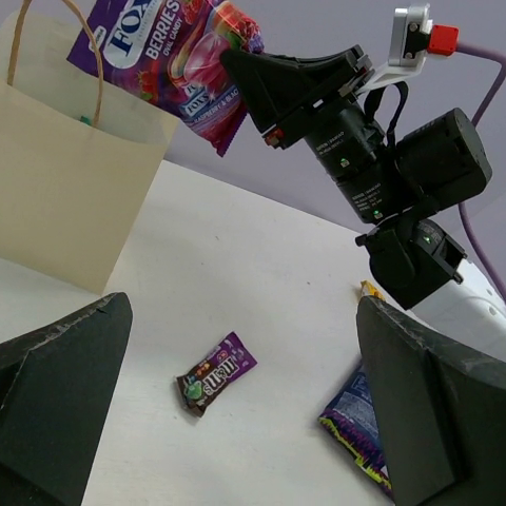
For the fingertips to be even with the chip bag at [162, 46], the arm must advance 11.6 inches.
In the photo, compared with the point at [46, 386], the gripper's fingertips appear higher.
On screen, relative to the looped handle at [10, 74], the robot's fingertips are lower.
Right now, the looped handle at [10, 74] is 14.8 inches from the gripper tips.
